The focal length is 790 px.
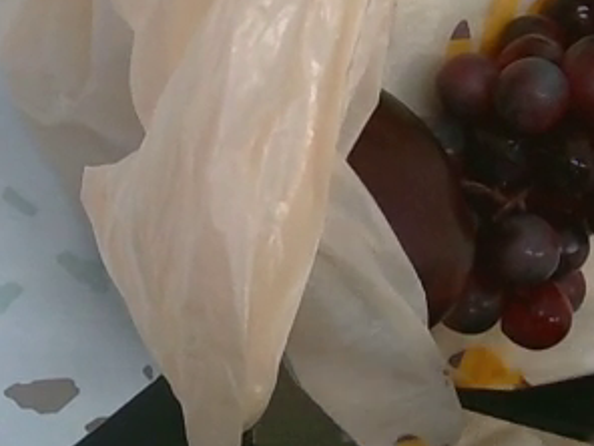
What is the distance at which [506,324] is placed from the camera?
232 millimetres

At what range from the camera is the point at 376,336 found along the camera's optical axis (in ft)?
0.54

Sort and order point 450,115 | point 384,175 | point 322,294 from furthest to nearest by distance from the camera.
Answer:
1. point 450,115
2. point 384,175
3. point 322,294

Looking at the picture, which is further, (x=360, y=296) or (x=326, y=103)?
(x=360, y=296)

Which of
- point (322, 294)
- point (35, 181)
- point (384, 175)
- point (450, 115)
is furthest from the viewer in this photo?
point (450, 115)

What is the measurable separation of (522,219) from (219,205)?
146mm

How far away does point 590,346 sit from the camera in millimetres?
316

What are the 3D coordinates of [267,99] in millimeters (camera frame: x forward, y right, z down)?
(97, -4, -15)

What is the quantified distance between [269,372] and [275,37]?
0.04 meters

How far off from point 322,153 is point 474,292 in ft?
0.44

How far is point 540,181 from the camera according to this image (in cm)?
22.6

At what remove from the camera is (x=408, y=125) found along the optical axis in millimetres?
196

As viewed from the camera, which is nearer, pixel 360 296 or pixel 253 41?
pixel 253 41

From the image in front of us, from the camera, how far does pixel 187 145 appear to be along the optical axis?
0.10m

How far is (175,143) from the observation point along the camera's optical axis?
3.89 inches

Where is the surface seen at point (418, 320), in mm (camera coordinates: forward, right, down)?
(169, 26, 21)

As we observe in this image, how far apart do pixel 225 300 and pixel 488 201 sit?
150mm

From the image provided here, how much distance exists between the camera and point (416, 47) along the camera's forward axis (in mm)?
246

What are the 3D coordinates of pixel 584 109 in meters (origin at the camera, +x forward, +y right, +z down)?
(0.217, 0.080, -0.032)

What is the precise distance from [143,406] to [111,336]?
0.14 meters

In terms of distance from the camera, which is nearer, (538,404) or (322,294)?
(322,294)

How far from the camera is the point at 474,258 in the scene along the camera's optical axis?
22.3 centimetres
